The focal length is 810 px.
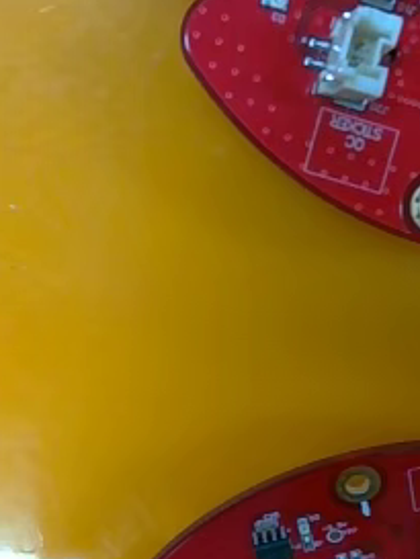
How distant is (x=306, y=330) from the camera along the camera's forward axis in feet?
0.38

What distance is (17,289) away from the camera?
11.2cm

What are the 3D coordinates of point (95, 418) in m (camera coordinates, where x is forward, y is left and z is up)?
(0.117, 0.017, -0.021)

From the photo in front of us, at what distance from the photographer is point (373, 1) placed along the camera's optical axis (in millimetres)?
92

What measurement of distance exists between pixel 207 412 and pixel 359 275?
0.03 metres

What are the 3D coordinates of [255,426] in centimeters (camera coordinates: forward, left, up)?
(11.8, -0.7, -2.2)

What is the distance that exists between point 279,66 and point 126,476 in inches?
2.46

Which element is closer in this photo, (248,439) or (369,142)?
(369,142)

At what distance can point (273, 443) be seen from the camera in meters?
0.12

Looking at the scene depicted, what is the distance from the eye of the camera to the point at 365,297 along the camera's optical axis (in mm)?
114

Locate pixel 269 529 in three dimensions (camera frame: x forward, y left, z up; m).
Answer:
(0.105, -0.008, -0.034)

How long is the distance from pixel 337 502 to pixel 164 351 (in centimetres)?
3.2

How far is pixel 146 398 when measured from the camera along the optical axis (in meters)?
0.12

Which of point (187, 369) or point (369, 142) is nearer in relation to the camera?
point (369, 142)

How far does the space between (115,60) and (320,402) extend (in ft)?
0.18

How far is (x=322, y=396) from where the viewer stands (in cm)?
11.7

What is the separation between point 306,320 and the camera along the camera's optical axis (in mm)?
114

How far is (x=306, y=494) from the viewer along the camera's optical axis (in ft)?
0.34

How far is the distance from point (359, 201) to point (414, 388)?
0.04m

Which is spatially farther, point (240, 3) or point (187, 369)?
point (187, 369)
